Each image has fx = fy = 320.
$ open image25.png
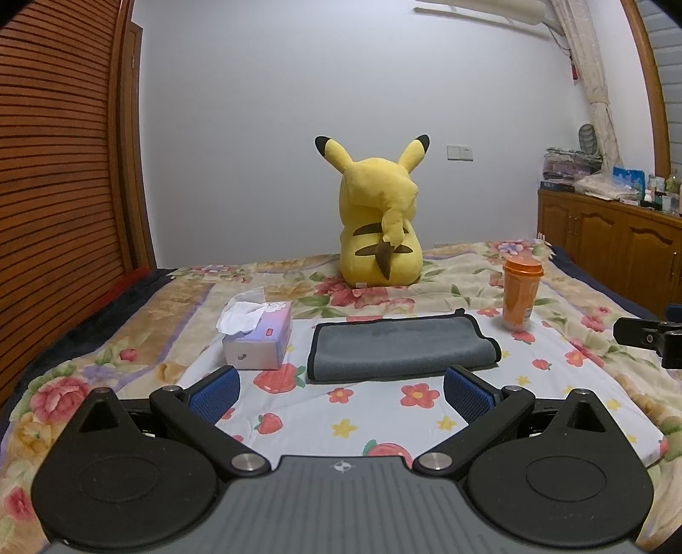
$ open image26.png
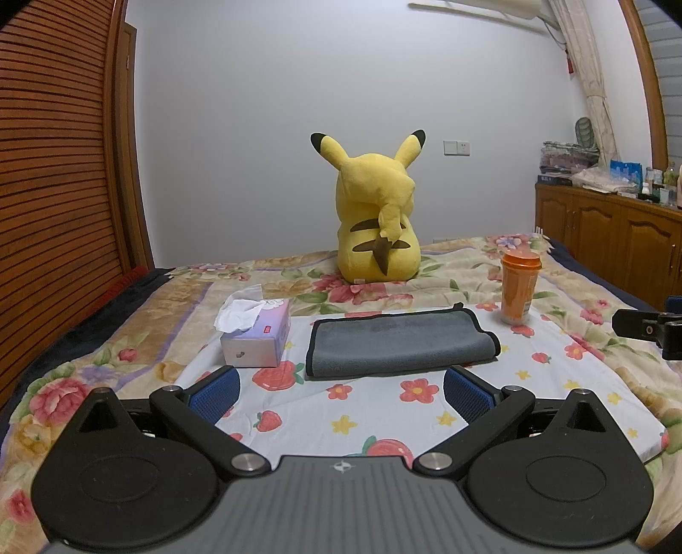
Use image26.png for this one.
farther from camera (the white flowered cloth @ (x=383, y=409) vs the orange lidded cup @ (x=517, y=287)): the orange lidded cup
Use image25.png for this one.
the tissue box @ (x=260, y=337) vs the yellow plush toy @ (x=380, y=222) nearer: the tissue box
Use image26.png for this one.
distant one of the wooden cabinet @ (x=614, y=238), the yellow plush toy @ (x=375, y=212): the wooden cabinet
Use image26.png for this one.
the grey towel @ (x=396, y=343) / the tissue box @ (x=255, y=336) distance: 8.8 inches
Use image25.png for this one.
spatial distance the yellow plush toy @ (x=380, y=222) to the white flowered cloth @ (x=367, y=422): 22.7 inches
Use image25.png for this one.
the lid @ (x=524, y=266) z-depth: 19.9 inches
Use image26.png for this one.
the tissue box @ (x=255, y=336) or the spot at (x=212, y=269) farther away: the spot at (x=212, y=269)
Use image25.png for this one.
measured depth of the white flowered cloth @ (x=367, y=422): 14.4 inches
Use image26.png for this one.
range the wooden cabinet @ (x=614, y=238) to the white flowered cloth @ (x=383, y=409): 60.3 inches
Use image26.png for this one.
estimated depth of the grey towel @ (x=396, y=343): 19.9 inches
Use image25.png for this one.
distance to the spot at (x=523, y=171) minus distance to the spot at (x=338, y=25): 13.7 inches
